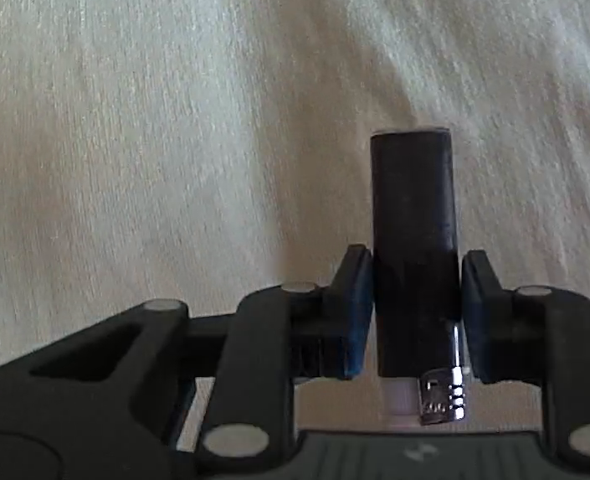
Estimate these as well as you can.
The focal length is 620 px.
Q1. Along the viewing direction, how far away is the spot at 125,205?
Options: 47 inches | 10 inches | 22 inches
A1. 10 inches

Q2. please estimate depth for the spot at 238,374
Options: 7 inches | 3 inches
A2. 3 inches

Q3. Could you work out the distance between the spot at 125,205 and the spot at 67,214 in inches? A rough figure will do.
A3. 1 inch

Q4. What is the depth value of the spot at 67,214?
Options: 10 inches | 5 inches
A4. 10 inches

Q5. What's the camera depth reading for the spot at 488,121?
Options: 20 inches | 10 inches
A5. 10 inches

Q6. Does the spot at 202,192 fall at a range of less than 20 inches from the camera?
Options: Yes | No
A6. Yes

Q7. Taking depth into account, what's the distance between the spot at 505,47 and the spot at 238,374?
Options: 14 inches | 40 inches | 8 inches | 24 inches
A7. 8 inches

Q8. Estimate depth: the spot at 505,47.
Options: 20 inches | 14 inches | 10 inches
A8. 10 inches

